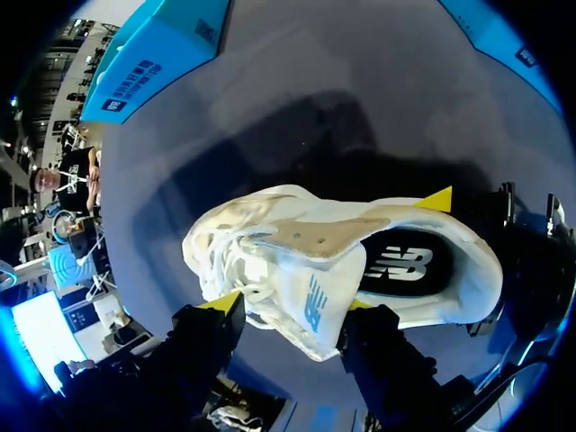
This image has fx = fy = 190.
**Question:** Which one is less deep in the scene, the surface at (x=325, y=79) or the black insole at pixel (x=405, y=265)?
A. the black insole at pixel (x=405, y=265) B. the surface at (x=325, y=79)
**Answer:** A

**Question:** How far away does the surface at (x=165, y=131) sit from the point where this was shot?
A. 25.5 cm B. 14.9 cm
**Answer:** A

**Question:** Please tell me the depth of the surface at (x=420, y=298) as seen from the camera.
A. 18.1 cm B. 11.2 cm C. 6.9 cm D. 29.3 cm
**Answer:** B

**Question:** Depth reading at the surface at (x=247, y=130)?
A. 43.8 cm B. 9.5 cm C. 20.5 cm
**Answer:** C

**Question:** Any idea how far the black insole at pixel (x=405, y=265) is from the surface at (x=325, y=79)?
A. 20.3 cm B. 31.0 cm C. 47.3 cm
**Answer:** A

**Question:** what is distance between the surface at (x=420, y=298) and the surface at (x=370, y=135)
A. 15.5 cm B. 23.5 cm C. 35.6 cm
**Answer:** A

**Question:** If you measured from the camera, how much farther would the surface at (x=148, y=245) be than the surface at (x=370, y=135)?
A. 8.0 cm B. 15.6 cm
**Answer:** B

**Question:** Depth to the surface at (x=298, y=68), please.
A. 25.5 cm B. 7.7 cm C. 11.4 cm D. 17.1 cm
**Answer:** D

